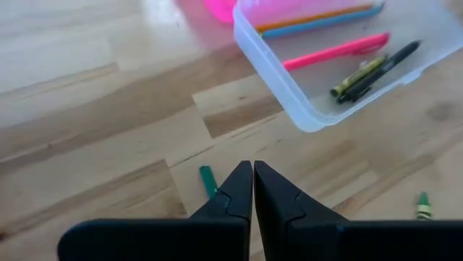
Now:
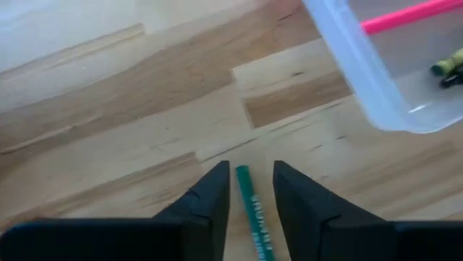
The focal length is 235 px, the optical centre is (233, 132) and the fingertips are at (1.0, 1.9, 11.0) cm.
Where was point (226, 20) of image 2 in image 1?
[186, 62]
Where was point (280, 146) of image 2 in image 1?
[235, 149]
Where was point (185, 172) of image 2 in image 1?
[157, 177]
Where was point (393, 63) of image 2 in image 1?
[307, 89]
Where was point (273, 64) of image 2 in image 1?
[224, 91]
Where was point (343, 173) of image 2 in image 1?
[285, 167]
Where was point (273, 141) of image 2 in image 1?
[229, 147]
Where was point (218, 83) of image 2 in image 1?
[181, 105]
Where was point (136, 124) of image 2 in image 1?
[111, 139]
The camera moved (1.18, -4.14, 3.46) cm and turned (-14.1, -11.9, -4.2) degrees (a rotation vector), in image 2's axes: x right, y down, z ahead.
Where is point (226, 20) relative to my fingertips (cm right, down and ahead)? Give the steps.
Same point in image 1: (186, 62)
Lens distortion: small
Corrected for the turn = (186, 62) rotated by (14.1, 11.9, 4.2) degrees = (241, -7)
Shift in y = -7 - 20 = -27 px
Pixels from centre = -7 - 132 = -139 px
Depth = (focal length * move down - pixels from centre * move ahead) / shift = (235 * (-4.14) - (-139) * 3.46) / (-27) = (-972.9 - (-480.94)) / (-27) = -491.96 / (-27) = 18.2 cm
Right of the camera = (x - centre x) * depth / focal length = (226 - 233) * 18.2 / 235 = -0.5 cm
Down from the camera = (y - centre y) * depth / focal length = (20 - 132) * 18.2 / 235 = -8.7 cm
From the fingertips = (right, down, depth) - fingertips = (-0.5, -8.7, 18.2) - (1.0, 1.9, 11.0) = (-1.5, -10.6, 7.2) cm
Between the fingers? no
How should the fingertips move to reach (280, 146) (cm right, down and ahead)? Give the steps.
Same point in image 1: (235, 149)
Lens distortion: small
Corrected for the turn = (235, 149) rotated by (14.1, 11.9, 4.2) degrees = (286, 92)
Shift in y = 92 - 146 = -54 px
Pixels from centre = 92 - 132 = -40 px
Depth = (focal length * move down - pixels from centre * move ahead) / shift = (235 * (-4.14) - (-40) * 3.46) / (-54) = (-972.9 - (-138.4)) / (-54) = -834.5 / (-54) = 15.5 cm
Right of the camera = (x - centre x) * depth / focal length = (280 - 233) * 15.5 / 235 = 3.1 cm
Down from the camera = (y - centre y) * depth / focal length = (146 - 132) * 15.5 / 235 = 0.9 cm
From the fingertips = (right, down, depth) - fingertips = (3.1, 0.9, 15.5) - (1.0, 1.9, 11.0) = (2.1, -1.0, 4.5) cm
Between the fingers? no
